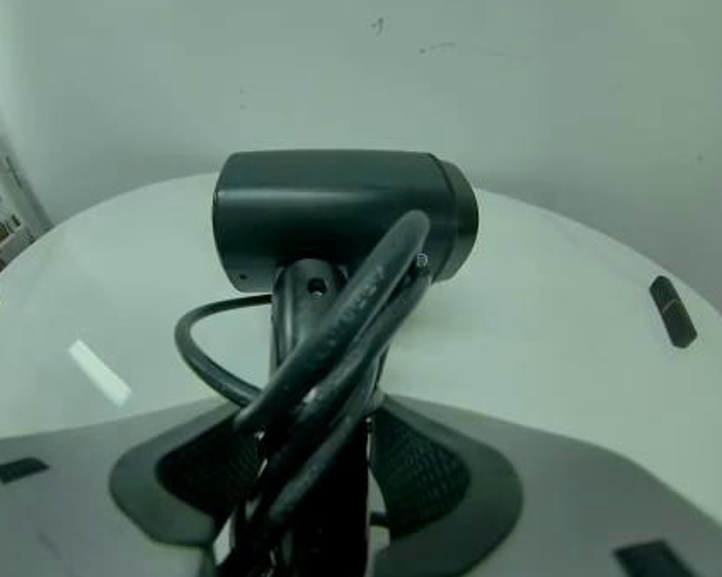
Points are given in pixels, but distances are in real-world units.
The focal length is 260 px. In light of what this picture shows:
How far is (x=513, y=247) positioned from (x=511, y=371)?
5.67 inches

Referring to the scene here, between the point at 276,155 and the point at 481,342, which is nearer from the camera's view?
the point at 276,155

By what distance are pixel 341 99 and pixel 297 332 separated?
14.29 inches

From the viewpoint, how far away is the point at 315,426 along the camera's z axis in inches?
2.93

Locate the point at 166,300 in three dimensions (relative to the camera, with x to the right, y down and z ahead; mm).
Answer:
(-186, 16, 204)

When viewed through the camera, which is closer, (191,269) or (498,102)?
(191,269)

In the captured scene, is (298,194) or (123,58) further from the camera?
(123,58)

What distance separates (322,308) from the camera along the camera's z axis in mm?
98

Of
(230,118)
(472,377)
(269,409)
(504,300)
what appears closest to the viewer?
(269,409)

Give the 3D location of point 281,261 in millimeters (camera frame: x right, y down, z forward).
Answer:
(-33, -11, 102)

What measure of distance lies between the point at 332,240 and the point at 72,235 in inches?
18.95

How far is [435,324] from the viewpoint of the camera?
0.688 feet

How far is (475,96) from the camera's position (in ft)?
0.90

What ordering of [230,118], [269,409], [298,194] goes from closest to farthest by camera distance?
[269,409]
[298,194]
[230,118]

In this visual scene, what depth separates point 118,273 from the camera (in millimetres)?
217

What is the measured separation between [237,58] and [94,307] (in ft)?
1.39

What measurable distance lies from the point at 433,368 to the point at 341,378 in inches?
5.12

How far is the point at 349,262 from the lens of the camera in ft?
0.35

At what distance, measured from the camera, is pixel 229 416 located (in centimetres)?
7.0

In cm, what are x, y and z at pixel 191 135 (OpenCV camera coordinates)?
(-33.6, -31.2, 39.2)

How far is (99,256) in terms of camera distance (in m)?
0.23

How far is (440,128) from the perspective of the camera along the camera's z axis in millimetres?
315

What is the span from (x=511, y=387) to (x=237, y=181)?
219 mm
